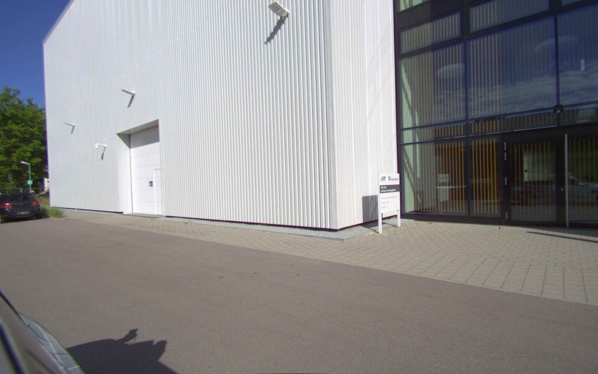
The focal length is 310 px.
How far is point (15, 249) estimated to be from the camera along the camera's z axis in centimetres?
834

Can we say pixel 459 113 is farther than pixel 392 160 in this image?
No

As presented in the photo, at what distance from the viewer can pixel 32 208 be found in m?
16.3

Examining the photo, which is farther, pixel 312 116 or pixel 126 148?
pixel 126 148

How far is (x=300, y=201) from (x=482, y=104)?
6074mm

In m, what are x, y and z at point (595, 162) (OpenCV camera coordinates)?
(7.22, -0.54, 7.45)

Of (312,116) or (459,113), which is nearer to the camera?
(312,116)

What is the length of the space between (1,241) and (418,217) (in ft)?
44.7

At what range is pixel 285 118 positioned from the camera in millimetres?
8850

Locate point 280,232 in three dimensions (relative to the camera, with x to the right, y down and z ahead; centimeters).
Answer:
(-36, 124, 839)

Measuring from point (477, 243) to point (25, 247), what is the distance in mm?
11349

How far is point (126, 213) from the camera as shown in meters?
17.5

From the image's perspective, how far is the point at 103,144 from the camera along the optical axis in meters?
18.6

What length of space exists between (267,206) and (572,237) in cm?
727

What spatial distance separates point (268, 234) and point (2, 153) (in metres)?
45.9

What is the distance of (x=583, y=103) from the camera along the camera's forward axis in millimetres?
7514

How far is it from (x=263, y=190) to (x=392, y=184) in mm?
3774

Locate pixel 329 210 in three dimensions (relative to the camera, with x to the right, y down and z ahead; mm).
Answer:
(895, 610, 7923)

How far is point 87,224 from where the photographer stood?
1359cm

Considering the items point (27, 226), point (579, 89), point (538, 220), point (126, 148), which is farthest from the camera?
point (126, 148)

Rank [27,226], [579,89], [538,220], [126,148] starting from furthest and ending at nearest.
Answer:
[126,148] > [27,226] > [538,220] > [579,89]

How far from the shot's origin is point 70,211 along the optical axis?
74.5 feet

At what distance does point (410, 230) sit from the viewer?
8336 millimetres
